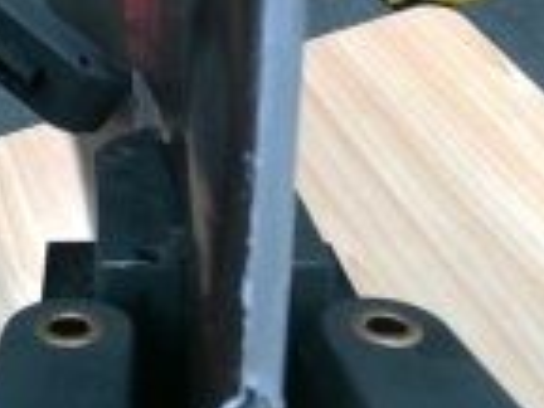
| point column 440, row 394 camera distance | 7 centimeters |
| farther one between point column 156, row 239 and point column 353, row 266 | point column 353, row 266 |
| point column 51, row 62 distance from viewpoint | 18 centimeters |
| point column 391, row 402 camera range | 7 centimeters |
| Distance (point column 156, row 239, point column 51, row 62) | 11 centimeters |
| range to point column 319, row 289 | 8 centimeters |
